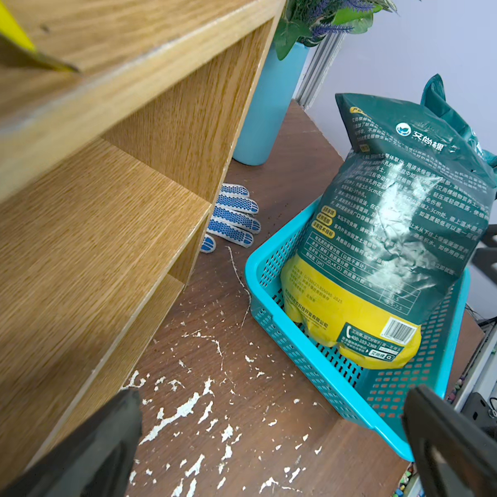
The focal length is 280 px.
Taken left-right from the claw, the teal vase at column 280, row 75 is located 0.8in to the right.
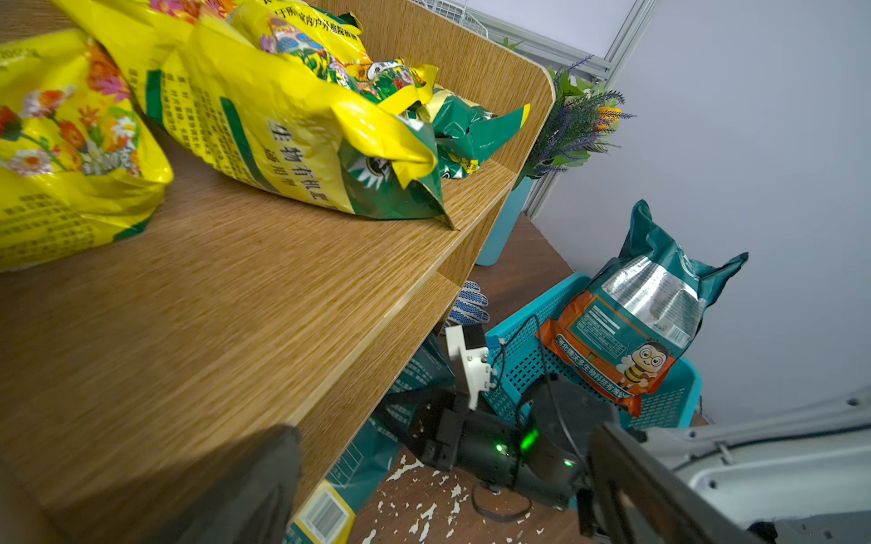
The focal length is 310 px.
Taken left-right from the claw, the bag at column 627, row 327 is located 10.8in to the right.
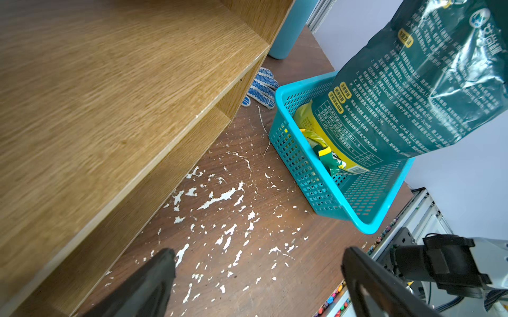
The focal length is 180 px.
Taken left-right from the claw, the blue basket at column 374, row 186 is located 9.7in to the right.
